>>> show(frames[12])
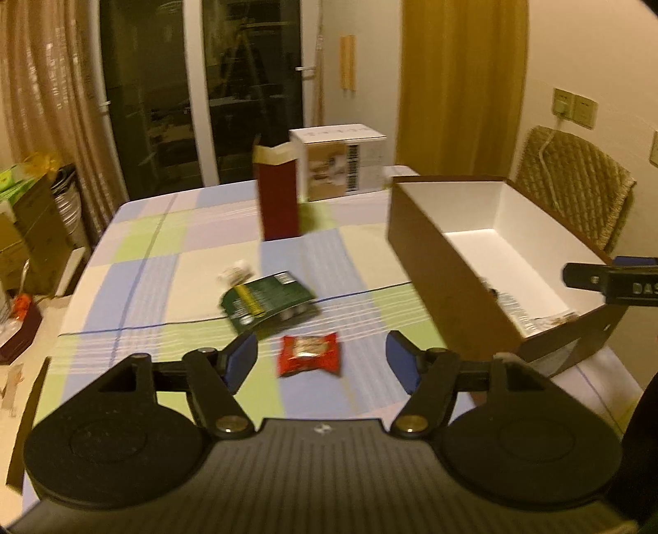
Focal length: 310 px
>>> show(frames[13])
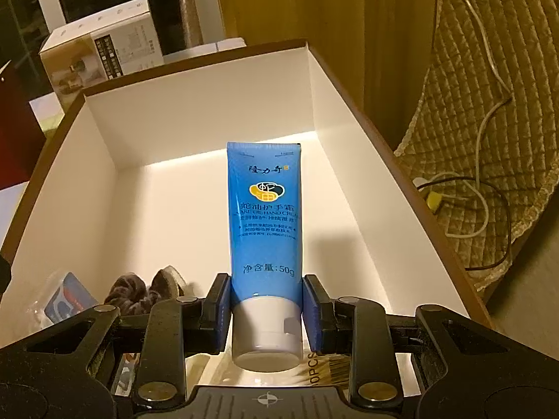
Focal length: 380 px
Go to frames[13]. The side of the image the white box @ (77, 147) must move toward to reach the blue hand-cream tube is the right.
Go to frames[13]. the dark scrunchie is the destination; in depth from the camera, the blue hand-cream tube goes farther
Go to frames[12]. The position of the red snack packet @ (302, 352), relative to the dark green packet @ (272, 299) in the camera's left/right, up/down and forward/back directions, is 4.1 cm right, 5.1 cm down and 6.1 cm back.
